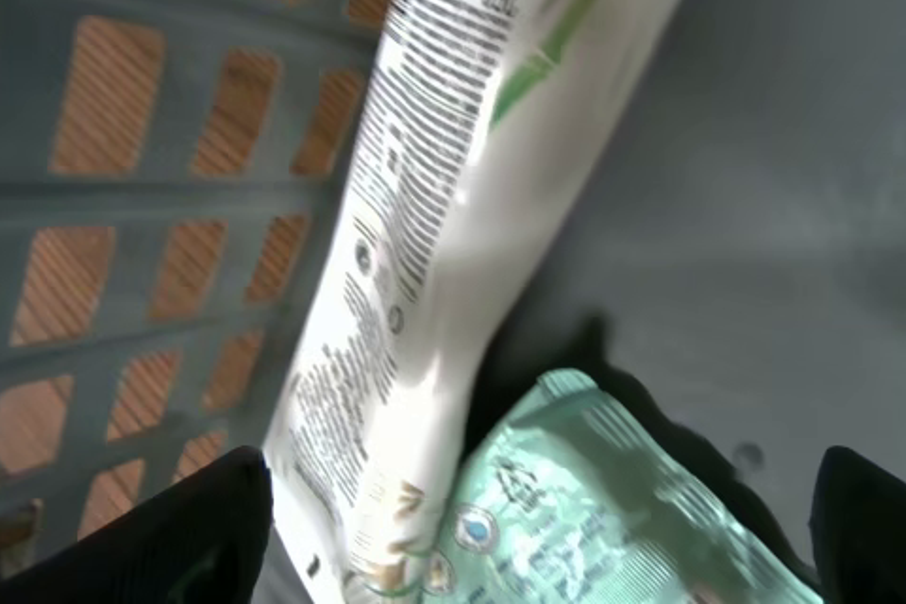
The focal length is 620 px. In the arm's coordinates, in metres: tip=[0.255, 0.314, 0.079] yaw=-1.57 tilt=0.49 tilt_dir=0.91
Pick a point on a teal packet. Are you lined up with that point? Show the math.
Teal packet: pixel (582, 521)
Going straight down, the gripper lands at: (620, 372)
Error right in the image ≈ -0.002 m
Error up in the image ≈ -0.028 m
Image right, in the arm's axes = (cos(yaw), sin(yaw)) = (cos(-1.57), sin(-1.57)) = (0.001, -1.000)
Image up, in the arm's axes = (-sin(yaw), cos(yaw)) = (1.000, 0.001)
Move = error right · image right + error up · image up = -0.002 · (0.001, -1.000) + (-0.028) · (1.000, 0.001) = (-0.028, 0.002) m
Target = tip + move = (0.255, 0.314) + (-0.028, 0.002) = (0.227, 0.316) m
Length of the move = √((-0.028)² + 0.002²) = 0.028 m
Lined up (within 0.02 m)? 0.028 ≥ 0.02, so no
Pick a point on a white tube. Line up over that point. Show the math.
White tube: pixel (533, 6)
Going straight down, the gripper lands at: (620, 372)
Error right in the image ≈ -0.002 m
Error up in the image ≈ 0.073 m
Image right, in the arm's axes = (cos(yaw), sin(yaw)) = (cos(-1.57), sin(-1.57)) = (0.001, -1.000)
Image up, in the arm's axes = (-sin(yaw), cos(yaw)) = (1.000, 0.001)
Move = error right · image right + error up · image up = -0.002 · (0.001, -1.000) + 0.073 · (1.000, 0.001) = (0.073, 0.002) m
Target = tip + move = (0.255, 0.314) + (0.073, 0.002) = (0.328, 0.316) m
Length of the move = √(0.073² + 0.002²) = 0.073 m
Lined up to begin with (within 0.02 m)? 0.073 ≥ 0.02, so no
